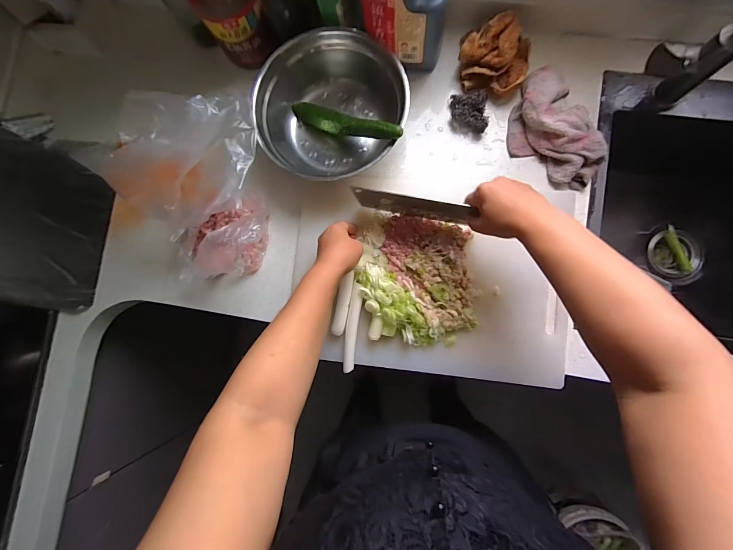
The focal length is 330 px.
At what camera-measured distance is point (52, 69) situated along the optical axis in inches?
26.48

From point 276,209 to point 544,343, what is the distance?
51.7cm

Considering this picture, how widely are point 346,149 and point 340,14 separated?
20.4 cm

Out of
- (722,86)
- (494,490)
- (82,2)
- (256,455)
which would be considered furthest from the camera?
(82,2)

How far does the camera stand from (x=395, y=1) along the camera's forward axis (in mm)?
470

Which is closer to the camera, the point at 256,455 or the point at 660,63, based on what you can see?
the point at 256,455

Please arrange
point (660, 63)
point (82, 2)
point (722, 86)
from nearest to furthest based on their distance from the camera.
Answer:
point (660, 63) → point (722, 86) → point (82, 2)

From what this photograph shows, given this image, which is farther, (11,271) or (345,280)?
(11,271)

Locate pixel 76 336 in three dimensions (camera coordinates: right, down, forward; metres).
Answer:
(-0.562, 0.119, 0.641)

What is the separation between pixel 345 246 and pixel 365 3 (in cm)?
36.3

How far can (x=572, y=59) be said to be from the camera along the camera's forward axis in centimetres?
59.6

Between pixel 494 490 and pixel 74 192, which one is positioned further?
pixel 74 192

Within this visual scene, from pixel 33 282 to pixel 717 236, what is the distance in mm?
1581

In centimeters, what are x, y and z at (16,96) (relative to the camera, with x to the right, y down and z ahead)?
(-70.0, -35.7, 66.2)

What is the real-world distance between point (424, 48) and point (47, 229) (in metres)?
0.795

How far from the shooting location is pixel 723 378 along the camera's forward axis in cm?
24.2

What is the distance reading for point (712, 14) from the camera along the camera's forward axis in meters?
0.497

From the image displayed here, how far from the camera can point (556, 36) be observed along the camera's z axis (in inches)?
23.52

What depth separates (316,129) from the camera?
0.612 m

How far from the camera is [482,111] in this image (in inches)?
22.48

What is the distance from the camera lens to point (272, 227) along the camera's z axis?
1.984 feet

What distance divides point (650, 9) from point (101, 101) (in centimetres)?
103.1

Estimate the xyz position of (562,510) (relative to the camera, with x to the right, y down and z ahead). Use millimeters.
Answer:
(637, 762, 1075)
